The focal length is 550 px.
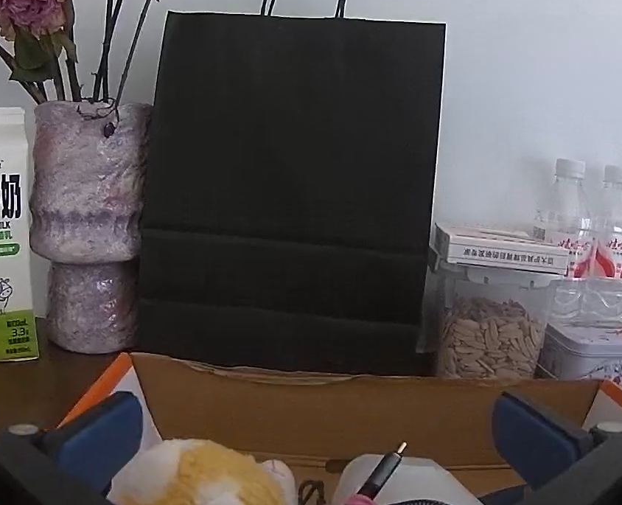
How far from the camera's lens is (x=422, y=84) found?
0.446 meters

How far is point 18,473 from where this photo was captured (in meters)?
0.075

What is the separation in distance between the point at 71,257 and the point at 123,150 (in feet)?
0.359

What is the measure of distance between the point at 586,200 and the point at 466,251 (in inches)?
9.15

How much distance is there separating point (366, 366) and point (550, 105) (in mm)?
347

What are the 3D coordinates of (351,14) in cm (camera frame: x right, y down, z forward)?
(4.2, -25.3, 54.7)

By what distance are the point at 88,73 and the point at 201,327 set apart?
0.289m

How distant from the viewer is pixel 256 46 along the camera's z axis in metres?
0.462

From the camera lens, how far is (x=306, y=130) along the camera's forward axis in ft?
1.529

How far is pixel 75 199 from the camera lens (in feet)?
1.523

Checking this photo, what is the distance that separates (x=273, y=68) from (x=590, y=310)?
16.05 inches

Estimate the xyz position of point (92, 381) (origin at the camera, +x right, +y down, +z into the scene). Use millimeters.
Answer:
(-193, 113, 451)

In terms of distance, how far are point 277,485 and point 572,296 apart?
17.69 inches

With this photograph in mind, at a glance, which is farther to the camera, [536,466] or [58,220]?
[58,220]

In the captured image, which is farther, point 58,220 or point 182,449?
point 58,220

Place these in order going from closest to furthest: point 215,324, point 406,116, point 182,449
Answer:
1. point 182,449
2. point 406,116
3. point 215,324

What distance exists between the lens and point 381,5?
1.785ft

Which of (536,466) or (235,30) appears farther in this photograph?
(235,30)

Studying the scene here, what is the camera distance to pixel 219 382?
340 mm

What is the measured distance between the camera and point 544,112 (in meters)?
0.556

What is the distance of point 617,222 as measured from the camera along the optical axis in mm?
534

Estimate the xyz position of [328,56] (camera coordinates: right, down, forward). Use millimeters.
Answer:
(15, -170, 458)

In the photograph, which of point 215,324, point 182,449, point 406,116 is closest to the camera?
point 182,449
